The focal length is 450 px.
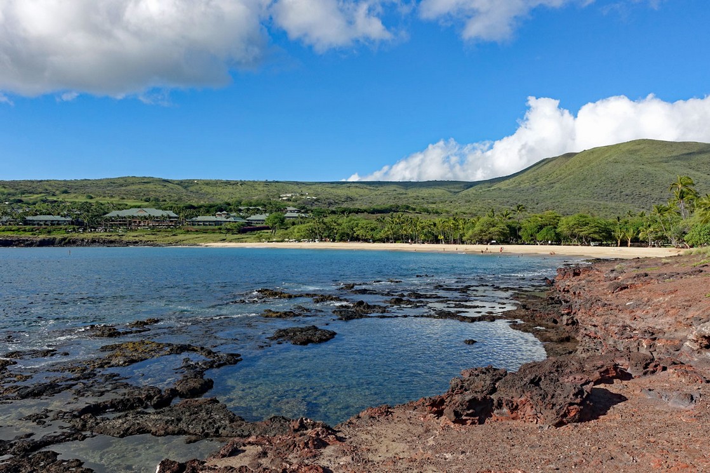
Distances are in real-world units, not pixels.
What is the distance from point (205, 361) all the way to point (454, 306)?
22897 mm

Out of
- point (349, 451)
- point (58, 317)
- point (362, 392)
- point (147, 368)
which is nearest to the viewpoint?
point (349, 451)

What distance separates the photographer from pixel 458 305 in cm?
3841

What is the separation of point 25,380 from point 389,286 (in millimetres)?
38352

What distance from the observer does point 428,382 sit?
18.7m

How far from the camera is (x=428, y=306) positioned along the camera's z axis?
38.3m

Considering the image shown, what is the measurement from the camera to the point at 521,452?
10422 mm

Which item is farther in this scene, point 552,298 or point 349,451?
point 552,298

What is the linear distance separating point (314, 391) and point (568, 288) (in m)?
30.5

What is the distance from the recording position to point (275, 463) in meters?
10.8

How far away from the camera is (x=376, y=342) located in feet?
85.1

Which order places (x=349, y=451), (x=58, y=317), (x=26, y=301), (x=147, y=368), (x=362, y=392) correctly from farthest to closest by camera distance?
1. (x=26, y=301)
2. (x=58, y=317)
3. (x=147, y=368)
4. (x=362, y=392)
5. (x=349, y=451)

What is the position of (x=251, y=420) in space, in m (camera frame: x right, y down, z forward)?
(-3.51, 6.26, 15.12)

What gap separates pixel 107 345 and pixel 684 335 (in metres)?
28.3

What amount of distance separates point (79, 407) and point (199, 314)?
62.8 feet

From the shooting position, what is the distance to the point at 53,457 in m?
12.4

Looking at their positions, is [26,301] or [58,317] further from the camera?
[26,301]

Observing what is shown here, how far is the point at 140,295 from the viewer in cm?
4575

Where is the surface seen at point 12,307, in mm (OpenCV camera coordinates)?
(-29593, 6144, 38438)

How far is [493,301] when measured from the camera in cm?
4047

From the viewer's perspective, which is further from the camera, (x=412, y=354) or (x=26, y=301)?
(x=26, y=301)

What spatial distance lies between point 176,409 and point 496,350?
15895 mm

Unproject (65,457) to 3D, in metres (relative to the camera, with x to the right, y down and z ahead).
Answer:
(-8.14, 6.21, 12.50)
